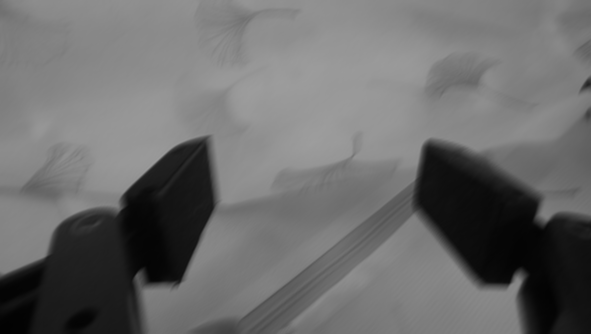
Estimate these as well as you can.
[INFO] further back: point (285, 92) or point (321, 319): Point (285, 92)
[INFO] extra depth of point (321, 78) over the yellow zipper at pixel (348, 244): 55 millimetres
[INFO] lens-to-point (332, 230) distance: 134 millimetres
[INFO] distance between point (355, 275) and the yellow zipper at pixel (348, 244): 13 millimetres
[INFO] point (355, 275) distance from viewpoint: 124 millimetres
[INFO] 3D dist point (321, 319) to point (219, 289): 41 millimetres
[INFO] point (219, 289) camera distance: 119 millimetres
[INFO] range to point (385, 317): 115 millimetres
